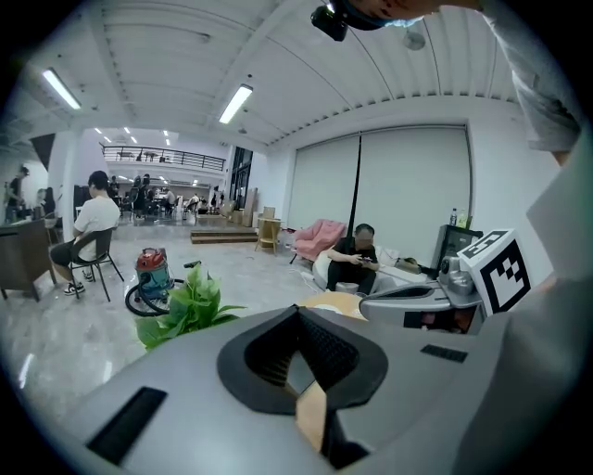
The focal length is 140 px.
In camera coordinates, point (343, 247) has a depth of 1.51 m.
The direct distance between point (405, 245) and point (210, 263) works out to 2.92 m.
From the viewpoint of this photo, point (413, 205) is 1.60 m away.
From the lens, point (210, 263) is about 1.99 m away.
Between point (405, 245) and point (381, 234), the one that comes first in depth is point (405, 245).
